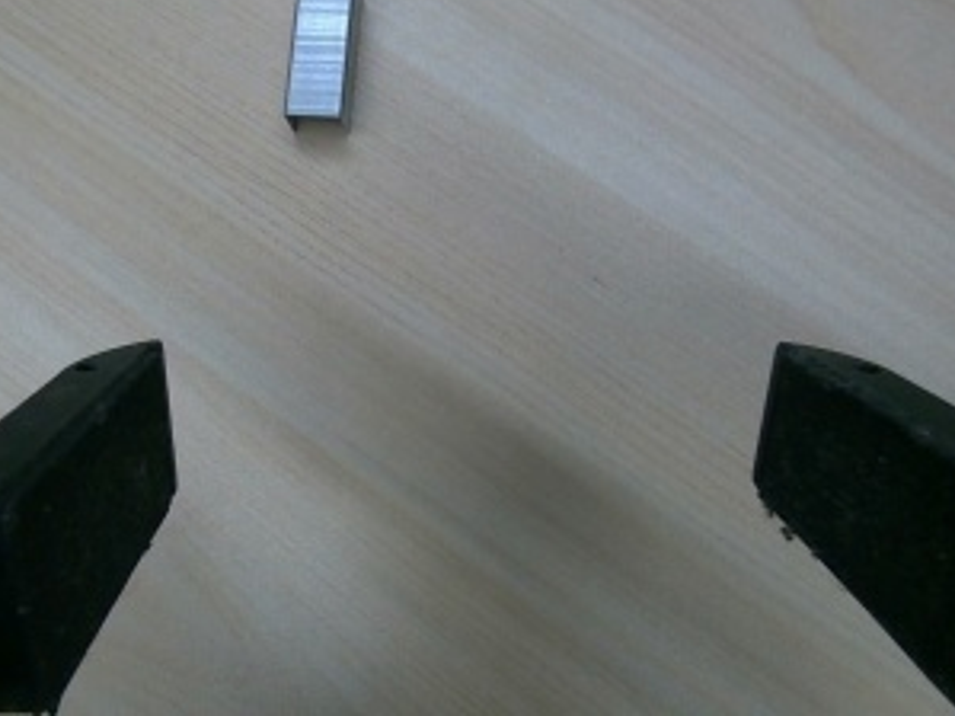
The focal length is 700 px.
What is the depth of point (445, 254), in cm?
15.0
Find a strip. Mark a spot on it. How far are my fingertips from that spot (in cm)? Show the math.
Where the fingertips would meet: pixel (459, 372), depth ≈ 11.2 cm
Strip: pixel (320, 43), depth ≈ 14.7 cm
Forward = object depth - fingertip depth = 14.7 - 11.2 = 3.5 cm
Right of the fingertips ≈ -2.7 cm
Down from the fingertips ≈ -6.8 cm
Distance = sqrt(forward^2 + right^2 + down^2) = sqrt(3.5^2 + (-2.7)^2 + (-6.8)^2) = 8.1 cm
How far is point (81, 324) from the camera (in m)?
0.155
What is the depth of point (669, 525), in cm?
14.0
